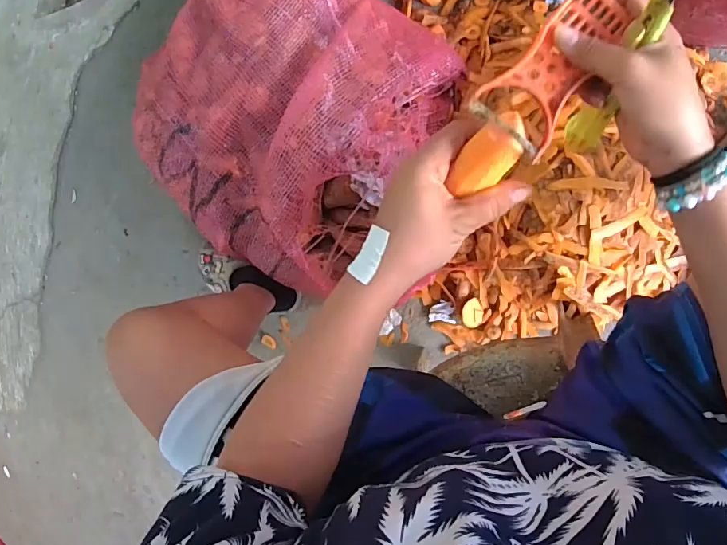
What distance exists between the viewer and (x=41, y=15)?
1.127 m

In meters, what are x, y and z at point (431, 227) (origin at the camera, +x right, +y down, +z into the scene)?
(0.043, -0.028, 0.306)

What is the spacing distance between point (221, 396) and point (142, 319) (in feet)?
0.442

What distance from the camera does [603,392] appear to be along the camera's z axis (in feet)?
1.138

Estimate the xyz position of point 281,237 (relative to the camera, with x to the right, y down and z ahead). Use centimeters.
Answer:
(-11.3, -4.8, 67.1)

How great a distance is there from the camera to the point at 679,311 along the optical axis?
0.308 meters

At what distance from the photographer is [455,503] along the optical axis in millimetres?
217

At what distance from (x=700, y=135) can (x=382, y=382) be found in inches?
14.10

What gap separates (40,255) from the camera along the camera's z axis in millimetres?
1138

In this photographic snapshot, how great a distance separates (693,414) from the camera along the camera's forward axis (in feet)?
0.897

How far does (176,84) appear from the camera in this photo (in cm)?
73.5

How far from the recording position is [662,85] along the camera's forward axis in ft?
0.692

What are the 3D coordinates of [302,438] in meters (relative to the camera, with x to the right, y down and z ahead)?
(-0.042, 0.108, 0.308)

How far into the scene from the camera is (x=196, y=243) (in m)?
0.929
